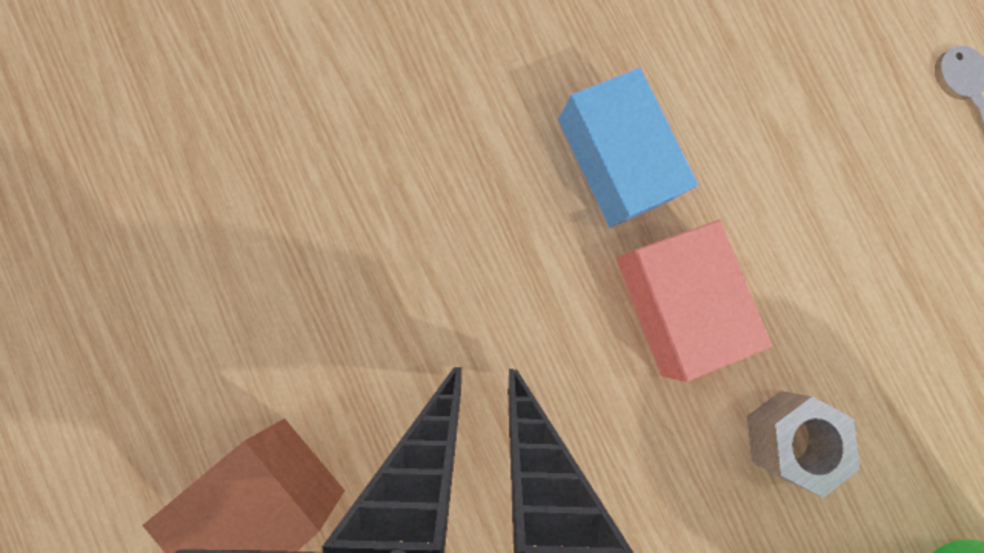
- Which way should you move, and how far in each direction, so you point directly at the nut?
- Adjust 13.5 cm right and 3.2 cm down.
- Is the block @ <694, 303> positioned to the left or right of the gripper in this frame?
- Hmm, right.
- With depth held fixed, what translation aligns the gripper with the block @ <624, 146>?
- Approximately 5.3 cm right and 7.9 cm up.
